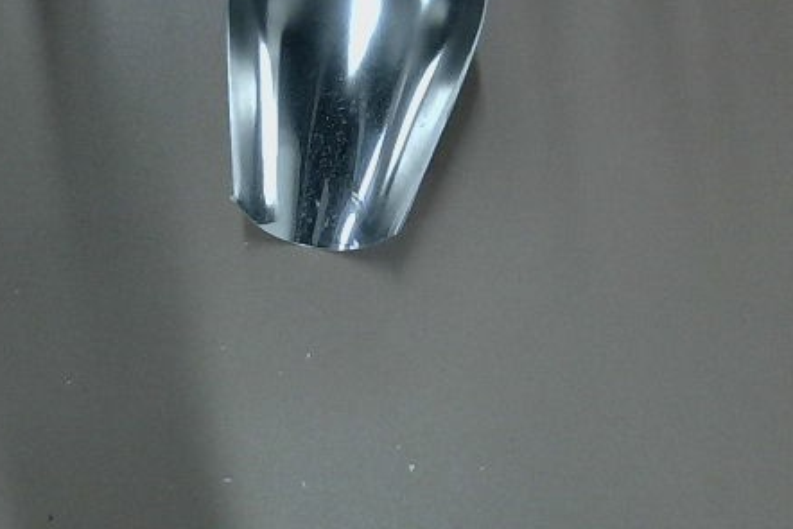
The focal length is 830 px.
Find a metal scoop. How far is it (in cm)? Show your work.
Position in the image: (357, 2)
Endpoints: (228, 45), (474, 45)
Span in the image = 474 − 228 = 246 px
Actual span ≈ 9.5 cm
Depth = focal length × actual span / span in the image = 830 × 9.5 / 246 = 32.1 cm
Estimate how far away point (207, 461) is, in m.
0.35
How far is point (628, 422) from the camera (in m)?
0.35
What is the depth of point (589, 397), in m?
0.35
